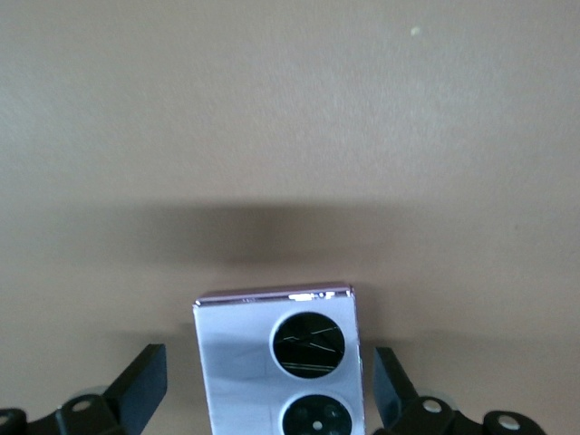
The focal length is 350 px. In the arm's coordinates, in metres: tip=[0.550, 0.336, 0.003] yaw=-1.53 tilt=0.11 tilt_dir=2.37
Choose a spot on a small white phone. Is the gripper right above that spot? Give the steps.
Small white phone: at (278, 346)
Going straight down, the gripper lands at: (270, 354)
Offset right in the picture ≈ 0.004 m
Offset up in the picture ≈ 0.008 m
Picture right, in the arm's axes = (cos(yaw), sin(yaw)) = (cos(-1.53), sin(-1.53)) = (0.041, -0.999)
Picture up, in the arm's axes = (-sin(yaw), cos(yaw)) = (0.999, 0.041)
Move = offset right × picture right + offset up × picture up = 0.004 × (0.041, -0.999) + 0.008 × (0.999, 0.041) = (0.008, -0.004) m
New position = tip + move = (0.550, 0.336) + (0.008, -0.004) = (0.558, 0.332) m
Length of the move = √(0.008² + (-0.004)²) = 0.009 m
Lined up (within 0.02 m)? 0.009 < 0.02, so yes
